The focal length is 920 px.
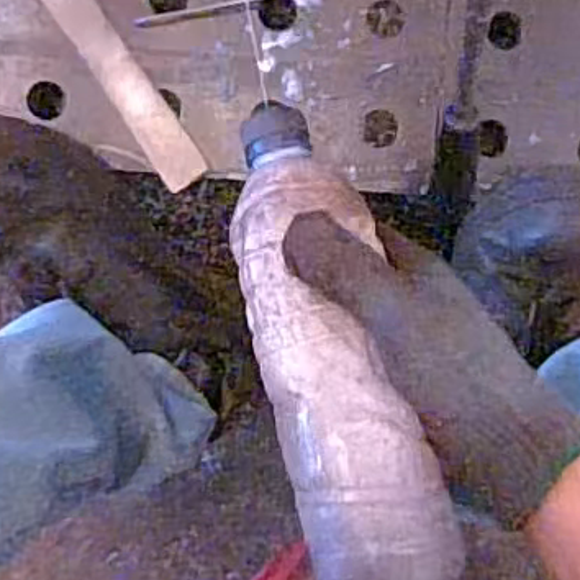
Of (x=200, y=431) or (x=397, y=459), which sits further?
(x=200, y=431)

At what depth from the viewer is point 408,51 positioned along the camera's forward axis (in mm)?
608

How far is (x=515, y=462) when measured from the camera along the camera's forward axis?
0.381m

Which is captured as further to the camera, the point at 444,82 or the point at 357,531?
the point at 444,82

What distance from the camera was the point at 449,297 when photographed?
392mm

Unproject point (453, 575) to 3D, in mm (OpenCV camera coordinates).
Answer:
(66, 115, 382)

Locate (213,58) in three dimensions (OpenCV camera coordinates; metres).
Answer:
(-0.051, -0.154, 0.607)

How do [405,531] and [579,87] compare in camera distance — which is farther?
[579,87]

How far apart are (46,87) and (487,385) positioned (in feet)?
1.227

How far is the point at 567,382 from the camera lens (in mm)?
552

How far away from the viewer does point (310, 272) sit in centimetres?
38.5

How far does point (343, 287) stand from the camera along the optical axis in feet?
1.265

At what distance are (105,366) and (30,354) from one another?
4.4cm

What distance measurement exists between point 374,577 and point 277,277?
0.412ft

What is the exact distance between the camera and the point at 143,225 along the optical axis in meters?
0.613

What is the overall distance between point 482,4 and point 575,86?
0.085 m

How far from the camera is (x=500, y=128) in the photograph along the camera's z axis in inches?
24.14

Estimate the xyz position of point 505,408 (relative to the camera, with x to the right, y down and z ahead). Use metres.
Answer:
(0.088, 0.048, 0.375)

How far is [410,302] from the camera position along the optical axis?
1.248 ft

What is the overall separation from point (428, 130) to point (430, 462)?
29.1cm

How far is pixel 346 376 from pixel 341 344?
0.043 feet
